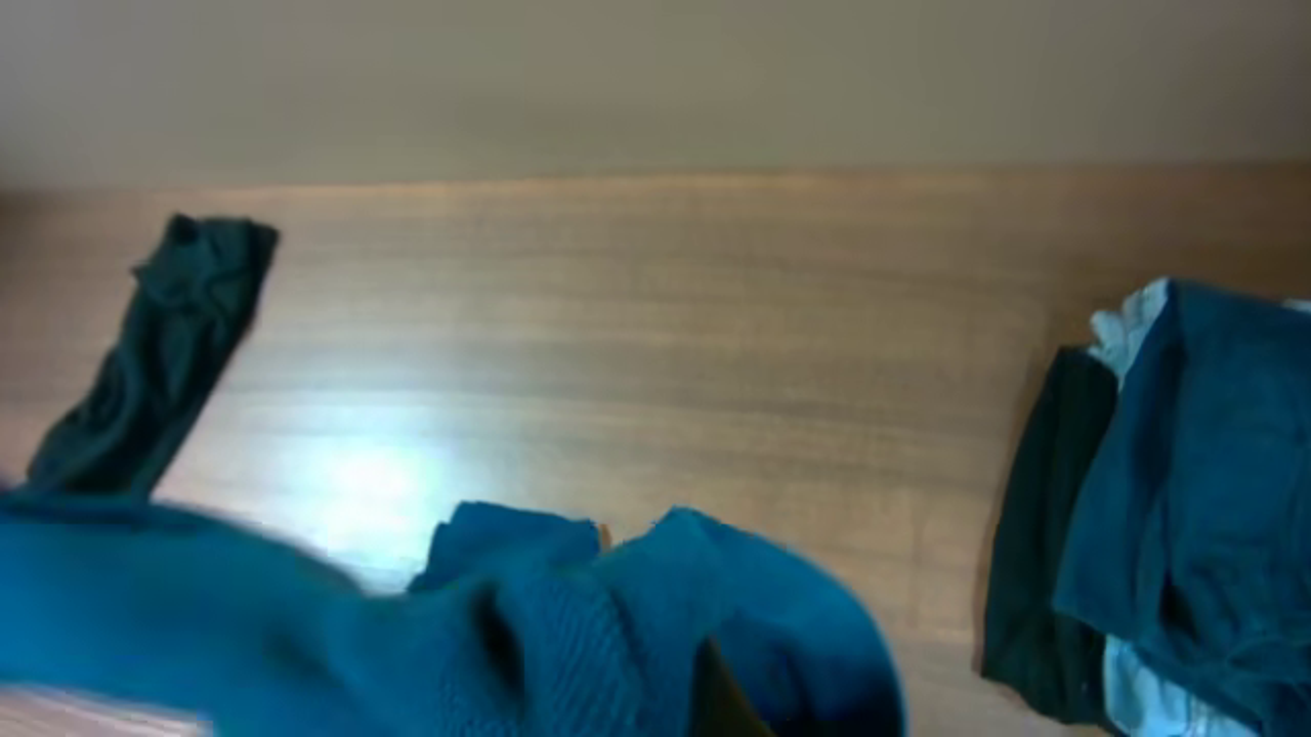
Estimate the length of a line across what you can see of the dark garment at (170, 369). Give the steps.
Actual size ≈ 9.5 cm
Edges: (116, 340), (210, 391)
Size in the image = √((210 - 116)² + (391 - 340)²) = 107 px
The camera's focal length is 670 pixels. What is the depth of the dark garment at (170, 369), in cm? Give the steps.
Distance from the camera = focal length × actual size / size in the image = 670 × 9.5 / 107 = 59.5 cm
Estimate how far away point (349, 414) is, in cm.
59.0
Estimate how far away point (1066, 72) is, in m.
0.464
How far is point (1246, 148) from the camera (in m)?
0.515
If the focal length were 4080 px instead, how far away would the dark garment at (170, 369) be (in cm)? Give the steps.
Distance from the camera = focal length × actual size / size in the image = 4080 × 9.5 / 107 = 362.2 cm
